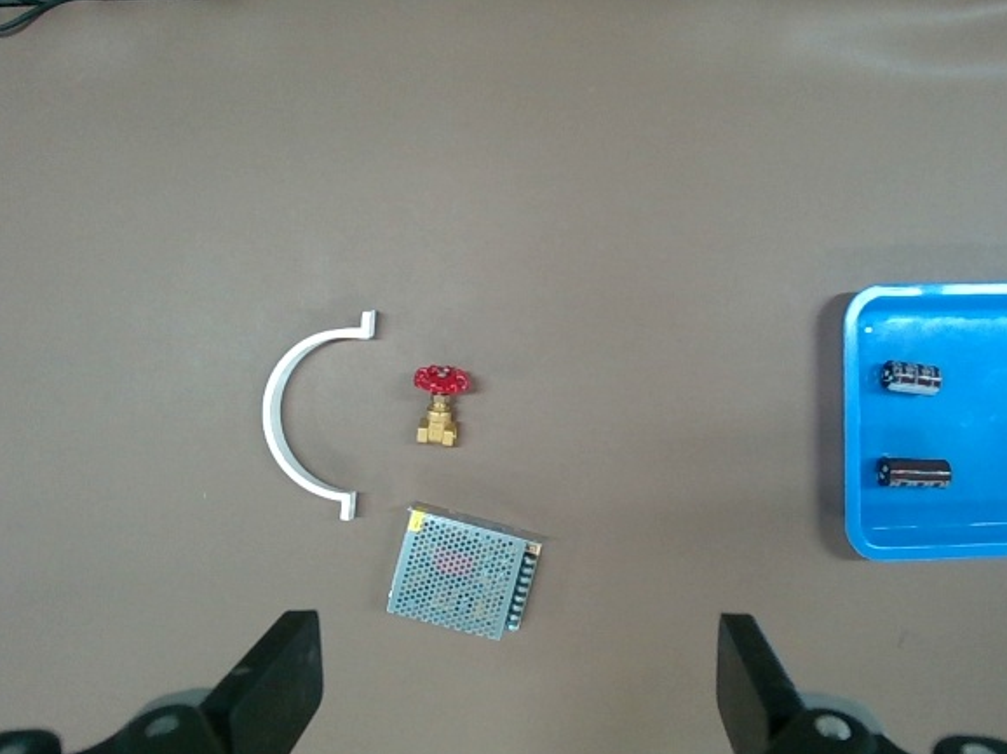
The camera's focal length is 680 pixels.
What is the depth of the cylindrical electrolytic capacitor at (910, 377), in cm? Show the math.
Physical size ≈ 5.6 cm
Edge pixels: (881, 375), (942, 381)
Size in pixels = √((942 − 881)² + (381 − 375)²) = 61 px
Depth = focal length × physical size / size in pixels = 680 × 5.6 / 61 = 62.4 cm
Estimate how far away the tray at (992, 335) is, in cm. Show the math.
Physical size ≈ 26.2 cm
Edge pixels: (978, 284), (978, 556)
Size in pixels = 556 − 284 = 272 px
Depth = focal length × physical size / size in pixels = 680 × 26.2 / 272 = 65.5 cm
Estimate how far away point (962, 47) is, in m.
0.665
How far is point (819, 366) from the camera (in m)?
0.668
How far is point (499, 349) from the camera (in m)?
0.658
